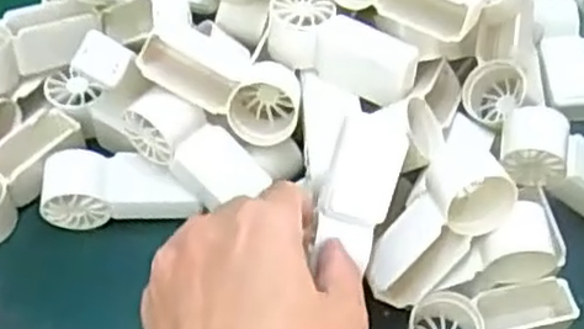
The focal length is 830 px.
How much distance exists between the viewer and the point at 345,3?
19.80 inches

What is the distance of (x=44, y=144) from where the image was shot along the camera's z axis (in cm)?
52.3

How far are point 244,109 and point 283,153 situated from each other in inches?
1.39

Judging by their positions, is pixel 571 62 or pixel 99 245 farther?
pixel 571 62

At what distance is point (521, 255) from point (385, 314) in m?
0.085

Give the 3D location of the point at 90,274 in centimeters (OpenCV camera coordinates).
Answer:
(-11.7, 6.4, 49.5)

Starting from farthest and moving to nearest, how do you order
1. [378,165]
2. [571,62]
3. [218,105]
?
[571,62] → [218,105] → [378,165]

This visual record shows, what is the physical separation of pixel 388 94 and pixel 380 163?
6.2 centimetres

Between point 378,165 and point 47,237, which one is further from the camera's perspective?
point 47,237

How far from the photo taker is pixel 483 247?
0.434 m

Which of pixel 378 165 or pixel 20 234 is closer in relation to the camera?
pixel 378 165

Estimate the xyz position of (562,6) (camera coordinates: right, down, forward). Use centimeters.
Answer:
(19.3, -11.3, 58.4)

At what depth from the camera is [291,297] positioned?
1.087 feet

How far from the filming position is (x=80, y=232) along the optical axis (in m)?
0.510

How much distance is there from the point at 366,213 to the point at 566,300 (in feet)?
0.418

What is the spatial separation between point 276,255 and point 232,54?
0.194m

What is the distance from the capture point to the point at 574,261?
50.4 centimetres

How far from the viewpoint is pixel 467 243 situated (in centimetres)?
43.1

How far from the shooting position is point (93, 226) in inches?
19.99

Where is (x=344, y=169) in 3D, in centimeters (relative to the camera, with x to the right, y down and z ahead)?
(2.8, 0.3, 43.7)

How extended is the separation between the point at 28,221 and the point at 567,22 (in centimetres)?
38.4

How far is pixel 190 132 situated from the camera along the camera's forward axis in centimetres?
48.4

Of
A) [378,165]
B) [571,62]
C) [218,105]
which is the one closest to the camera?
[378,165]
